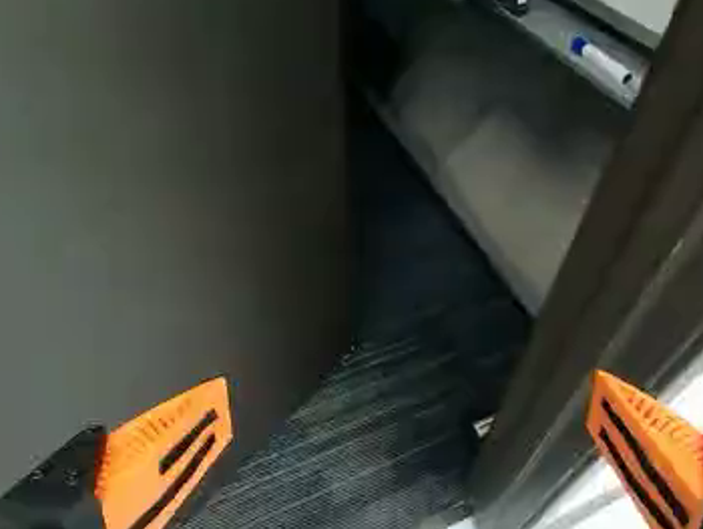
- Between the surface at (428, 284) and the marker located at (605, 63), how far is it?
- 27 inches
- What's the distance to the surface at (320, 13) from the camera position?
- 22 inches
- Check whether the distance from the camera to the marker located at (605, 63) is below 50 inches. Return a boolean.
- True
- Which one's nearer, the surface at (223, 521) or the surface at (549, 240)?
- The surface at (223, 521)
